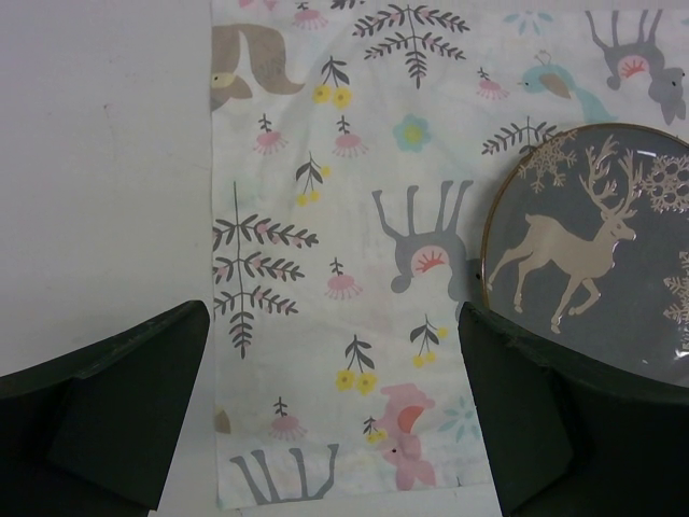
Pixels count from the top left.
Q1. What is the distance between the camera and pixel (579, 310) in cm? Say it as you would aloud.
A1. thirty centimetres

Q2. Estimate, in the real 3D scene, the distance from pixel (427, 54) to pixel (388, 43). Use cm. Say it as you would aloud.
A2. three centimetres

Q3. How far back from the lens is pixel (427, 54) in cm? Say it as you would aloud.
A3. thirty centimetres

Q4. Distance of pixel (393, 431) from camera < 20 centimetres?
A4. nope

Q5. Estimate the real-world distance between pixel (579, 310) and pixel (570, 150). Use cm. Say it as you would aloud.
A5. eleven centimetres

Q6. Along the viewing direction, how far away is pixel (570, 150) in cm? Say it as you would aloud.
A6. twenty-nine centimetres

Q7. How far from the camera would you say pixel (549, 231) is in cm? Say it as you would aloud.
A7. twenty-nine centimetres

